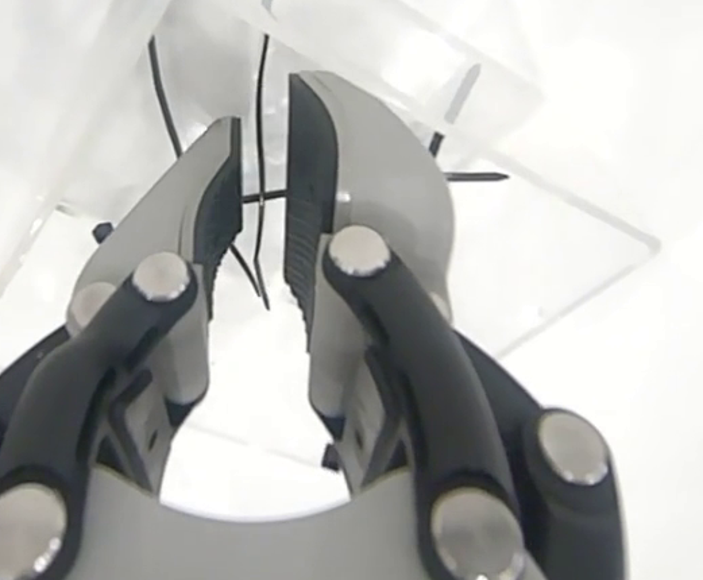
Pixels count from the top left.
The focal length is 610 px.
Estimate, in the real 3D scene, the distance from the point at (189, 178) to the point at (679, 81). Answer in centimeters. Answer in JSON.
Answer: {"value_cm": 11.1}
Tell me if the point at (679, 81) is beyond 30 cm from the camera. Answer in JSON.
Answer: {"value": false}
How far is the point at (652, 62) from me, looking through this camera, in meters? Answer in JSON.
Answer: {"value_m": 0.134}
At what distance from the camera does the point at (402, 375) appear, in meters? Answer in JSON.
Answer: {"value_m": 0.080}
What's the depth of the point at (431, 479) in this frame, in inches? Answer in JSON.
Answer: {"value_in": 2.8}
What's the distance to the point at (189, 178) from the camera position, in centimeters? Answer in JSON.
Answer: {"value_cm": 10.2}
